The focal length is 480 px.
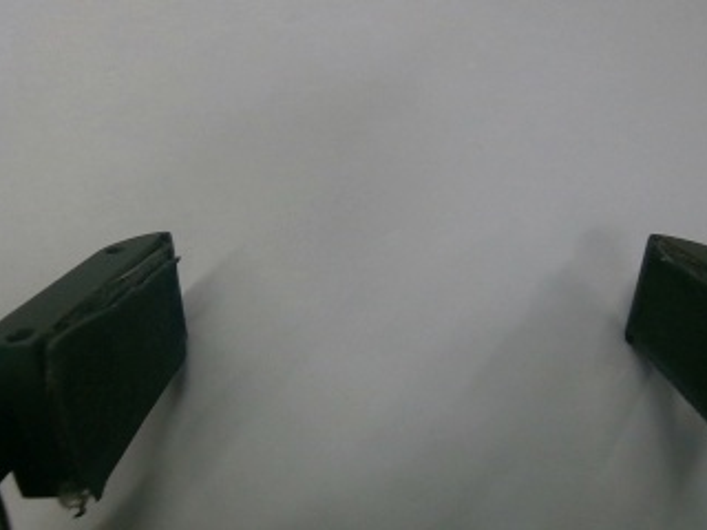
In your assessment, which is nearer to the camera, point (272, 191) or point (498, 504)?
point (498, 504)

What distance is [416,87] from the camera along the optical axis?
127 mm

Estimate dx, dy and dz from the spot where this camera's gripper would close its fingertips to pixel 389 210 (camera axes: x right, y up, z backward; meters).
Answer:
(-0.007, 0.015, -0.001)

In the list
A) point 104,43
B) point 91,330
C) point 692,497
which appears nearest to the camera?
point 91,330

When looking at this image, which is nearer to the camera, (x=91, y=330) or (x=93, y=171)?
(x=91, y=330)

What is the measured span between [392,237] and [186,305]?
4.7 cm

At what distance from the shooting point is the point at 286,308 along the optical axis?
0.103 meters

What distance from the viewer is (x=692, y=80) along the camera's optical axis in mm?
125

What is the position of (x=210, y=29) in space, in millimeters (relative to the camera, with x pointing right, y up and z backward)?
(-40, 67, -137)

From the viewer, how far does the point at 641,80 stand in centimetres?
12.5

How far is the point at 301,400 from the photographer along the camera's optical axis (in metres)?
0.095

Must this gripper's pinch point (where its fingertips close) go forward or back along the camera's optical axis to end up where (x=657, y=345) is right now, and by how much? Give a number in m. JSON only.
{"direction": "back", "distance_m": 0.030}

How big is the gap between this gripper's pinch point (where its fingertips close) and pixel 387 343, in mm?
20

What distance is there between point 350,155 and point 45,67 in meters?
0.087

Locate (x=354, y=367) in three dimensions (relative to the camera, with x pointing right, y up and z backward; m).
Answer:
(0.000, -0.021, -0.097)

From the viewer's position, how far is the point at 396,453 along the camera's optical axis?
0.090m

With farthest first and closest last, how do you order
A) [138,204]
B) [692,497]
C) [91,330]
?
[138,204] > [692,497] > [91,330]

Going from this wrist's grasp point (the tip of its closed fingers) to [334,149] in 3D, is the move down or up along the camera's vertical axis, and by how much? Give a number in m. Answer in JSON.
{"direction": "up", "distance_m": 0.031}

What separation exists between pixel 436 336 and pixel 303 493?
1.55 inches

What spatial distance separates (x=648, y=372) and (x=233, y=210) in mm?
97

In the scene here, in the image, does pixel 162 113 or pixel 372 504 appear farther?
pixel 162 113

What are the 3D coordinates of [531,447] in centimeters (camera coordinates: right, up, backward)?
(3.4, -3.5, -9.0)

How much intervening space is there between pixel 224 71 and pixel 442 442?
0.354 ft

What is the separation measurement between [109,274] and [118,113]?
0.069 m

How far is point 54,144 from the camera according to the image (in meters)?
0.121

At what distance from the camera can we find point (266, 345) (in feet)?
0.326

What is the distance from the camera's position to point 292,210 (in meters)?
0.112
